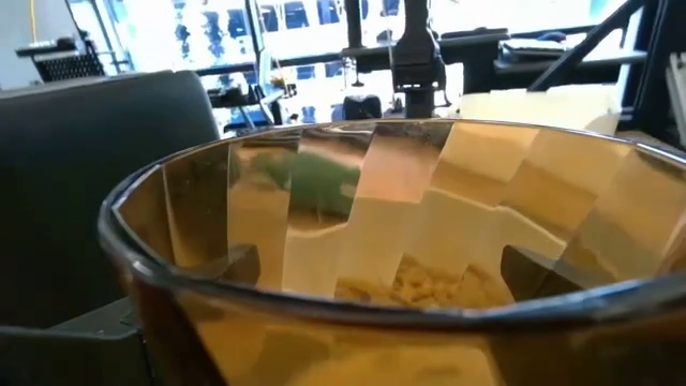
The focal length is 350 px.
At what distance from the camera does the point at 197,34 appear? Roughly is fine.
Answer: 212 centimeters.
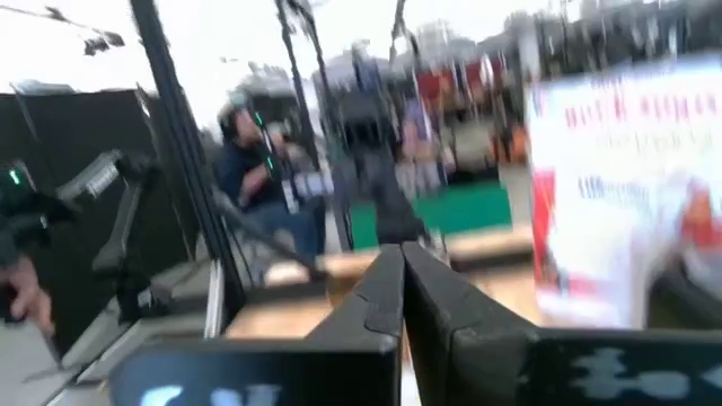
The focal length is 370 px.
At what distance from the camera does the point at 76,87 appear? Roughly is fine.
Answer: 268 centimeters.
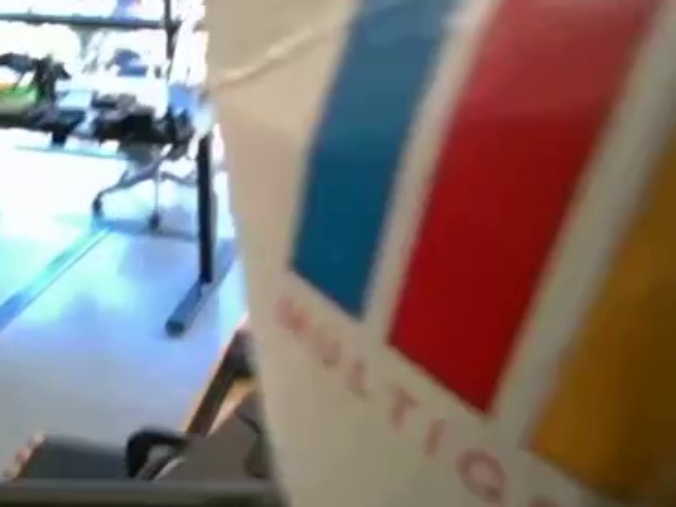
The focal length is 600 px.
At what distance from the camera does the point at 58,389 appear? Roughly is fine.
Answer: 192 centimeters.
